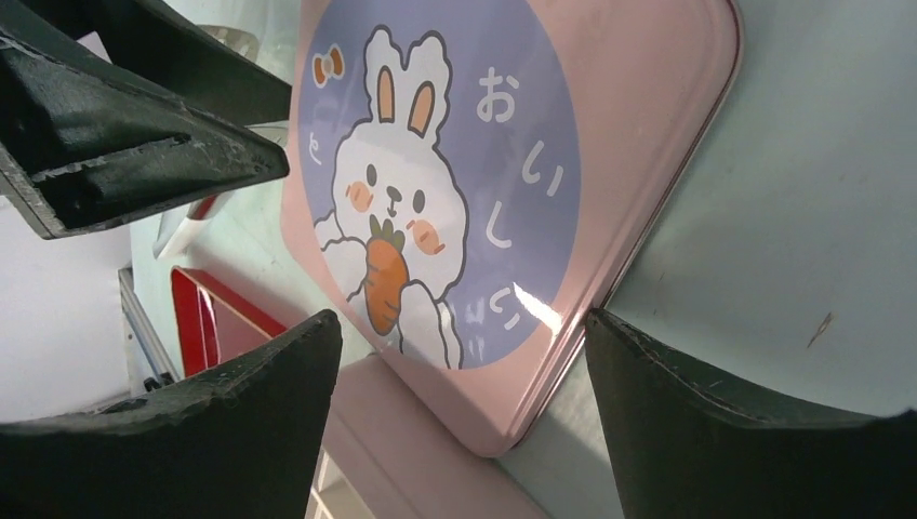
**Suppose you drive the end effector forward by 1 inch. Would you still come up short of the tin lid located at (501, 119)? True or false?**
True

**Looking at the image, is the tin lid located at (501, 119) situated on the gripper's left or right?**
Right

